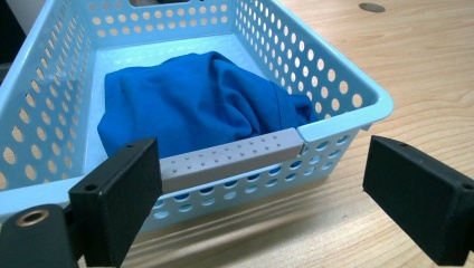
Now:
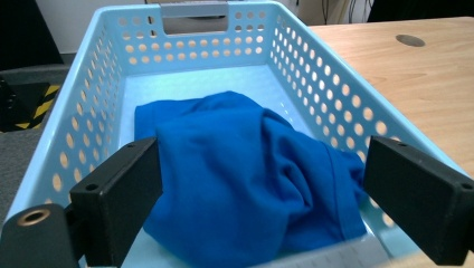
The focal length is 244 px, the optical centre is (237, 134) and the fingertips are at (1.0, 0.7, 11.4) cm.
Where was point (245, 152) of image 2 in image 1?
[195, 85]
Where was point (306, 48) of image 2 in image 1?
[267, 13]
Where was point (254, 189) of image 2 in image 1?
[203, 115]
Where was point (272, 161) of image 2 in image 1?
[219, 91]
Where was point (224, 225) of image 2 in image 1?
[179, 148]
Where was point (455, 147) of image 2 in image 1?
[402, 94]
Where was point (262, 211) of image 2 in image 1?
[210, 132]
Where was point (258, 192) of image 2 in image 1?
[207, 118]
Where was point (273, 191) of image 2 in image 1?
[223, 119]
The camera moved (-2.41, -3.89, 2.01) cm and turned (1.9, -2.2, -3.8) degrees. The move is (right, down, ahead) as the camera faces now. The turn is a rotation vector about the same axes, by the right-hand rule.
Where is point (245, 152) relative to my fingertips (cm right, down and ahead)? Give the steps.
In image 1: (195, 85)
Lens distortion: small
Corrected for the turn = (195, 85) rotated by (-1.9, 2.2, 3.8) degrees = (208, 91)
Shift in y = 91 - 152 = -61 px
Pixels from centre = 91 - 134 = -43 px
Depth = (focal length * move down - pixels from centre * move ahead) / shift = (244 * (-3.89) - (-43) * 2.01) / (-61) = (-949.16 - (-86.43)) / (-61) = -862.73 / (-61) = 14.1 cm
Right of the camera = (x - centre x) * depth / focal length = (245 - 237) * 14.1 / 244 = 0.5 cm
Down from the camera = (y - centre y) * depth / focal length = (152 - 134) * 14.1 / 244 = 1.0 cm
From the fingertips = (right, down, depth) - fingertips = (0.5, 1.0, 14.1) - (1.0, 0.7, 11.4) = (-0.5, 0.3, 2.7) cm
Is that point where the fingertips would close? no
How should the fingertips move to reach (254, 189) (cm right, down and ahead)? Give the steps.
In image 1: (203, 115)
Lens distortion: small
Corrected for the turn = (203, 115) rotated by (-1.9, 2.2, 3.8) degrees = (214, 121)
Shift in y = 121 - 189 = -68 px
Pixels from centre = 121 - 134 = -13 px
Depth = (focal length * move down - pixels from centre * move ahead) / shift = (244 * (-3.89) - (-13) * 2.01) / (-68) = (-949.16 - (-26.13)) / (-68) = -923.03 / (-68) = 13.6 cm
Right of the camera = (x - centre x) * depth / focal length = (254 - 237) * 13.6 / 244 = 0.9 cm
Down from the camera = (y - centre y) * depth / focal length = (189 - 134) * 13.6 / 244 = 3.1 cm
From the fingertips = (right, down, depth) - fingertips = (0.9, 3.1, 13.6) - (1.0, 0.7, 11.4) = (-0.1, 2.4, 2.2) cm
Is that point where the fingertips would close? no
